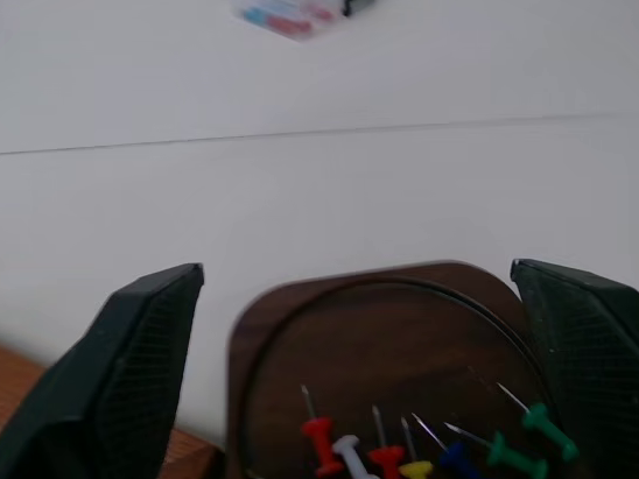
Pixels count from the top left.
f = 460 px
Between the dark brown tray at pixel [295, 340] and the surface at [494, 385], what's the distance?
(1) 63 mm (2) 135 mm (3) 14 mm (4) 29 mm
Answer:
1
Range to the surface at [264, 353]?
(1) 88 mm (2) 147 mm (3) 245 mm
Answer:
2
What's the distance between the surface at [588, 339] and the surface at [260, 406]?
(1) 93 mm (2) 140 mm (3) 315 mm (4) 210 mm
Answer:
1
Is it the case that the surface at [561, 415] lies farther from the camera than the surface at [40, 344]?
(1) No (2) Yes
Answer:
1
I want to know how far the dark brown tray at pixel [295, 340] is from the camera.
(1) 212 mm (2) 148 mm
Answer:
2
